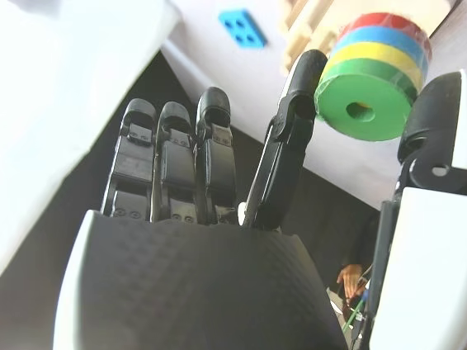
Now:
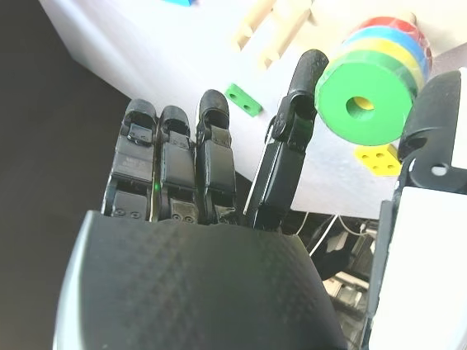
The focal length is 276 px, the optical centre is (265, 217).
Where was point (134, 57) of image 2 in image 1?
[234, 91]
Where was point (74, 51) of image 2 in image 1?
[192, 95]
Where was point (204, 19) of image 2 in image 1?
[278, 54]
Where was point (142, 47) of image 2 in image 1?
[238, 83]
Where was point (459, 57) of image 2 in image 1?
out of view
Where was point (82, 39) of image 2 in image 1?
[198, 84]
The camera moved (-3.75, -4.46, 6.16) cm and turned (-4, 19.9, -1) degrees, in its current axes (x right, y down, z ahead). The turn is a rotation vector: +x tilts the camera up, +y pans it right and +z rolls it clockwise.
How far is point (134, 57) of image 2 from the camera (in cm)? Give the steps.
Same point in image 1: (234, 91)
Lens distortion: small
With the camera's turn undone = (234, 91) rotated by (4, -19.9, 1) degrees = (128, 50)
Disparity in y = 50 - 57 = -7 px, too small to triangulate
Depth ≈ 40.6 cm
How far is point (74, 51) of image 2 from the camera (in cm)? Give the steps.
Same point in image 1: (192, 95)
Lens distortion: too large to triangulate
Depth ≈ 52.9 cm
